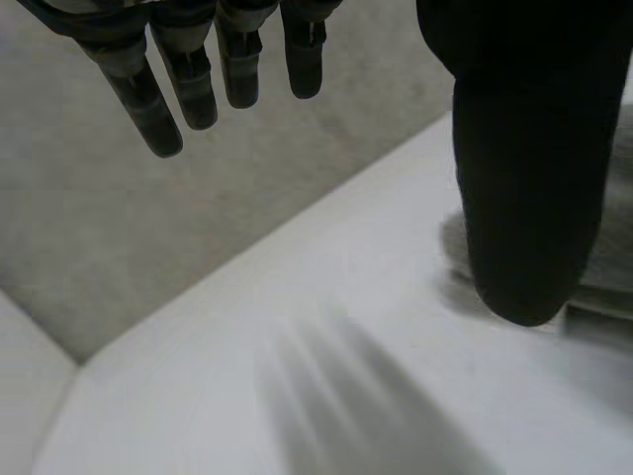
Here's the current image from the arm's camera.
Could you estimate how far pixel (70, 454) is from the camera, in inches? 17.8in
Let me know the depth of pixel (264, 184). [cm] 69.4cm
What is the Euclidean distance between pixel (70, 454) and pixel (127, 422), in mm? 70mm
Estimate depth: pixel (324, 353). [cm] 38.9cm
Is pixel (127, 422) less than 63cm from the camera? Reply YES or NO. YES
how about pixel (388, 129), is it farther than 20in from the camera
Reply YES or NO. YES
